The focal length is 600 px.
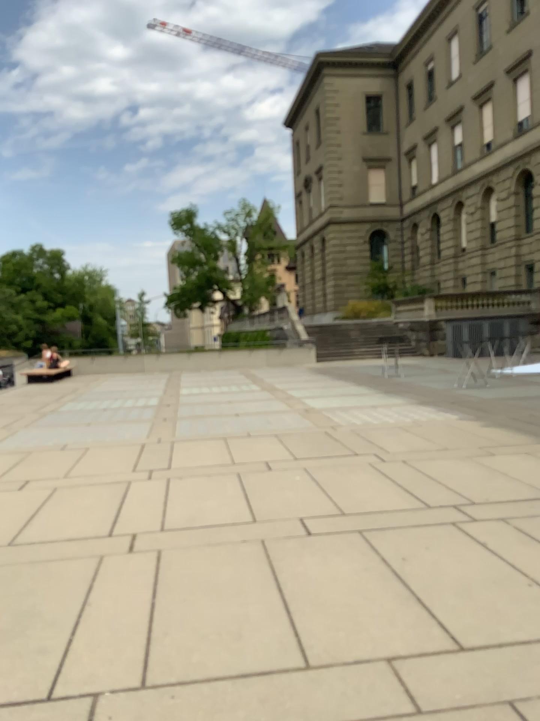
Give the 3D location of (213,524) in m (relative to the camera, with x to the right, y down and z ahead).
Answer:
(-0.45, 1.31, 4.71)

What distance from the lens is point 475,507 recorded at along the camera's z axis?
474 centimetres

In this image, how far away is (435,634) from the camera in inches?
116

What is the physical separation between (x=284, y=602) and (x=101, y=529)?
78.8 inches

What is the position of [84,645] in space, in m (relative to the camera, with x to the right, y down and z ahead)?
(-0.93, 1.42, 2.96)

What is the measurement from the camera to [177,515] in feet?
16.3

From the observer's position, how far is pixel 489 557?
3.81 meters

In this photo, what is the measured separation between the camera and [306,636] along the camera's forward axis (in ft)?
9.75

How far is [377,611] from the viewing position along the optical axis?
10.5 ft

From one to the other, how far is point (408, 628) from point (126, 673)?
1.39 meters

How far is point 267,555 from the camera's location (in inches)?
159

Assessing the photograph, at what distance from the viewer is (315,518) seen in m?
4.69

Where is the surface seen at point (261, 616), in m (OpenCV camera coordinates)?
(-0.05, 1.38, 3.18)

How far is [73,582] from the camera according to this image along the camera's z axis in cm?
372
